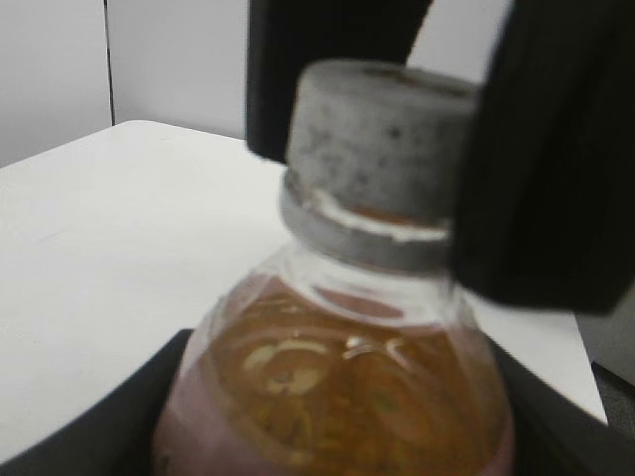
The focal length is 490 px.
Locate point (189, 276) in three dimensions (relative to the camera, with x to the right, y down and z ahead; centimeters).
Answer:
(-10.3, 4.4, 39.3)

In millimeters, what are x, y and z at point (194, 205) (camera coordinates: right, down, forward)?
(-127, -17, 508)

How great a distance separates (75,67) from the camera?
0.687 metres

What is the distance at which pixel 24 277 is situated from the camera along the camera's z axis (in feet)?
1.204

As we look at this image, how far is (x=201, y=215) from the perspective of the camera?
48.9 cm

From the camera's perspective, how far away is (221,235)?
0.457 m

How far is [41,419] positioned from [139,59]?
22.71 inches

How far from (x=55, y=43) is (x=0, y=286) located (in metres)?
0.424

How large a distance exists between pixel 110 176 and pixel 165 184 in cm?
6.4

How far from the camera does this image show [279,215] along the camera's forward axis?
506 mm

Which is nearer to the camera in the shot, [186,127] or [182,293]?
[182,293]

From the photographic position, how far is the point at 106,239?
1.410ft

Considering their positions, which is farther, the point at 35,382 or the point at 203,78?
the point at 203,78

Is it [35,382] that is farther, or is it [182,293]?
[182,293]

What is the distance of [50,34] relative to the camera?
0.639 metres

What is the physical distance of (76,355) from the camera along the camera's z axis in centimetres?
30.3

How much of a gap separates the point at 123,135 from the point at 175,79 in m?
0.111

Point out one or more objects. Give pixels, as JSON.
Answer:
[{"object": "cap", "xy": [381, 150]}]
